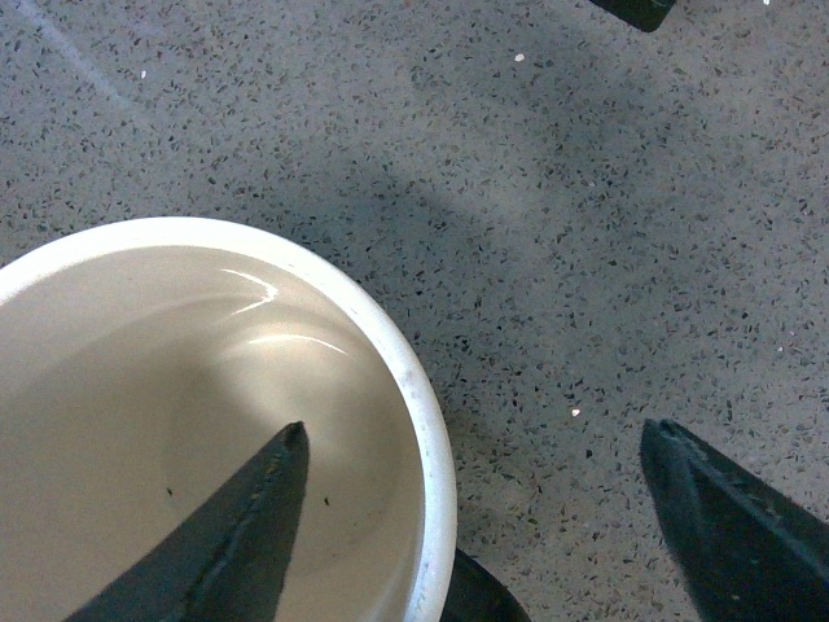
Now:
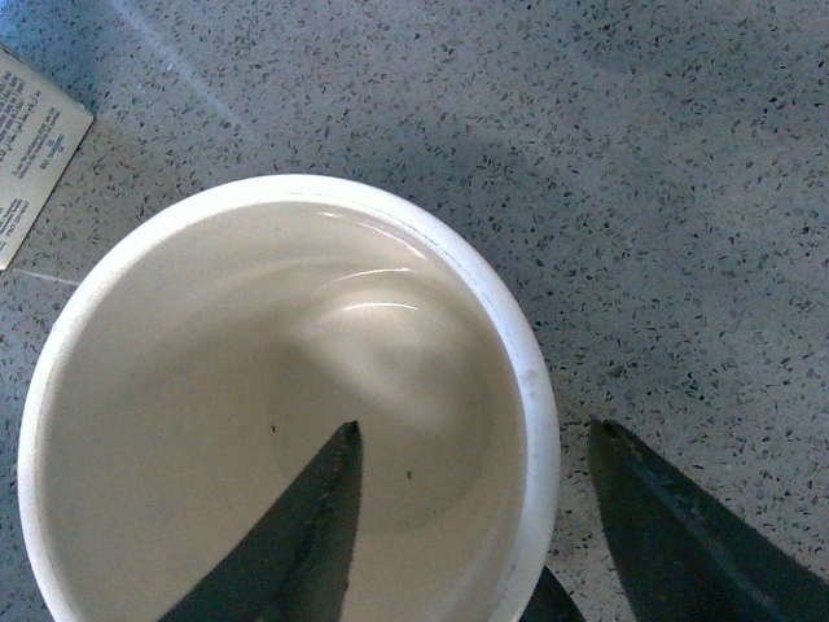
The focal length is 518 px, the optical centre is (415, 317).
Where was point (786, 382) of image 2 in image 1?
[418, 292]
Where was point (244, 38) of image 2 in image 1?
out of view
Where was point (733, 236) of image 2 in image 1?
[387, 166]
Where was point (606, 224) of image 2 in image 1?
[279, 151]
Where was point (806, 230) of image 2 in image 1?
[445, 163]
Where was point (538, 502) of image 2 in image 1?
moved
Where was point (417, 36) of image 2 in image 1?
out of view
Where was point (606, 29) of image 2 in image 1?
out of view
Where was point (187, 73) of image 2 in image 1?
out of view
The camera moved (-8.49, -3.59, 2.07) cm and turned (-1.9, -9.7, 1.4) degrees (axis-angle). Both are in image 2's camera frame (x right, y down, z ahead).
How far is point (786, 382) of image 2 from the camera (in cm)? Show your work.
Match in image 1: (418, 292)
Lens distortion: small
Corrected for the turn = (418, 292) rotated by (1.9, 9.7, -1.4) degrees = (506, 273)
Shift in x = 506 - 786 = -280 px
Pixels from centre = 506 - 415 = 91 px
Depth = (focal length * move right - pixels from centre * move ahead) / shift = (518 * (-8.49) - 91 * 2.07) / (-280) = (-4397.82 - 188.37) / (-280) = -4586.19 / (-280) = 16.4 cm
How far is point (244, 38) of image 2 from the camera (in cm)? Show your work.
Match in image 1: out of view, so can't triangulate
Depth: about 21.1 cm
